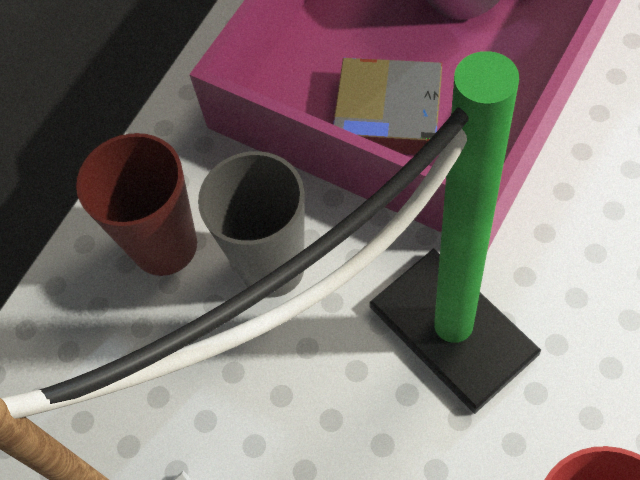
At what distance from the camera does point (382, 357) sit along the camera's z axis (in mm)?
676

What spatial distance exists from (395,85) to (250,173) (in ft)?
0.56

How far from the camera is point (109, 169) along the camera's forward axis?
2.198ft

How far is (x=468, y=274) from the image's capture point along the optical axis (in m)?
0.56

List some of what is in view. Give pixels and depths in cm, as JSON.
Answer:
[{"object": "box", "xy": [389, 101], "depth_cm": 74.4}]

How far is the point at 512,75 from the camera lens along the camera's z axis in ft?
1.32

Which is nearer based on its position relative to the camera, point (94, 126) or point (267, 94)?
point (267, 94)

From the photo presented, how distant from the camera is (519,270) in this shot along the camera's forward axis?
2.291ft

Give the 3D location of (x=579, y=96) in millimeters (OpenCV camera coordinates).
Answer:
(218, -120, 765)

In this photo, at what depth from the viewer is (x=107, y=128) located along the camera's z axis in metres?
1.01

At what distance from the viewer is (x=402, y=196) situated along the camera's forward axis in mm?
701

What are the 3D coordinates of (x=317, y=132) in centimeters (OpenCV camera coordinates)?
(-0.2, -8.1, 68.5)

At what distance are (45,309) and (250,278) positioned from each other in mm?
173

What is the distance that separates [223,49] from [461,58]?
0.21 meters

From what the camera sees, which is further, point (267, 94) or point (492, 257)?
point (267, 94)

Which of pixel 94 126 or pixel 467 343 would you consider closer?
pixel 467 343

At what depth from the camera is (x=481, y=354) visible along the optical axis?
0.66 meters

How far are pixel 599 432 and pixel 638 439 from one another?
0.03 meters
